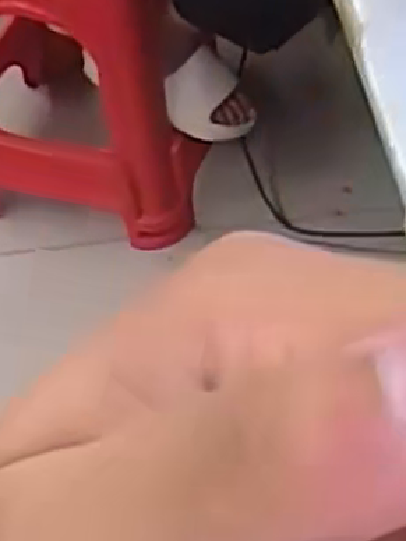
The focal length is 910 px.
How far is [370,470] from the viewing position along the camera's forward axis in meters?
0.085

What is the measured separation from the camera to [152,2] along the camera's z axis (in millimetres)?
1226

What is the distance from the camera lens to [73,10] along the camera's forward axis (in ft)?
4.149

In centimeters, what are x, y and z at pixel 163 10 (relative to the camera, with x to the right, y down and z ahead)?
(-4.8, -33.6, 123.9)

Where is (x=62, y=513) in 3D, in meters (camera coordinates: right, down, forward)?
(-0.015, 0.026, 0.096)

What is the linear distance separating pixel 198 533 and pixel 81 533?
1.3cm

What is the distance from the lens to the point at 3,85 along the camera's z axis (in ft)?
6.024

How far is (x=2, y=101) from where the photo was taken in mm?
1877

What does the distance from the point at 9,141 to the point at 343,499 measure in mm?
1462

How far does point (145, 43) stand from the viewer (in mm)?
1299

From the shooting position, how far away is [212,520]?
0.089 m

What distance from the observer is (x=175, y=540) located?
91 millimetres

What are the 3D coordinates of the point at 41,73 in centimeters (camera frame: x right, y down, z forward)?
(-30.0, -36.5, 178.7)

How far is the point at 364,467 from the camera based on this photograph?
0.278 feet
